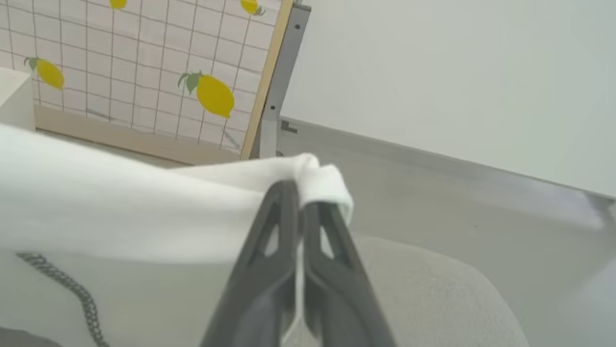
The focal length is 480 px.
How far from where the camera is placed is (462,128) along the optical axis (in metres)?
1.224

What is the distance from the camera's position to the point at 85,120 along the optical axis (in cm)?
100.4

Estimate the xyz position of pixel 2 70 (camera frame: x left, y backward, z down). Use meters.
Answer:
(0.617, -0.912, -0.206)

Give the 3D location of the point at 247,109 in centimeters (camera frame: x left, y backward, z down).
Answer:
(12.5, -98.6, -13.3)

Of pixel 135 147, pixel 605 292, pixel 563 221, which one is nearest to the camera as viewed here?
pixel 135 147

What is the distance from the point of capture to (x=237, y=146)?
1.046m

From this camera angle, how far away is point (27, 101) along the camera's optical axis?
94.4 cm

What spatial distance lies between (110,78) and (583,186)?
1.262m

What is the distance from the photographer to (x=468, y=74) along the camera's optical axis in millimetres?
1122

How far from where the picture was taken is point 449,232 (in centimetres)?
121.7

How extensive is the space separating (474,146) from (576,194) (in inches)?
19.34

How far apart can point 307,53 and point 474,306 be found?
709 mm

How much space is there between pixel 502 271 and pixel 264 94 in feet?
2.304

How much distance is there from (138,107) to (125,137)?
0.293ft

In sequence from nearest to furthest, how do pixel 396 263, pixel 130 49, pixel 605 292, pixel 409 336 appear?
pixel 409 336 < pixel 396 263 < pixel 130 49 < pixel 605 292

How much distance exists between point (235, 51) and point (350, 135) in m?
0.457

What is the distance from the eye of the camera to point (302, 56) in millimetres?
1085

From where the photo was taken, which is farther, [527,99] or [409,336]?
[527,99]

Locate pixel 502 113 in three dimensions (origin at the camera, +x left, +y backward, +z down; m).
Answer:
(-0.482, -1.194, -0.149)

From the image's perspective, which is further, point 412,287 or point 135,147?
point 135,147

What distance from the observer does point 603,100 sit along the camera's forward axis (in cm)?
117.5

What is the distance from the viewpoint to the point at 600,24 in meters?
1.047

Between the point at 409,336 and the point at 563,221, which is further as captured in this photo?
the point at 563,221
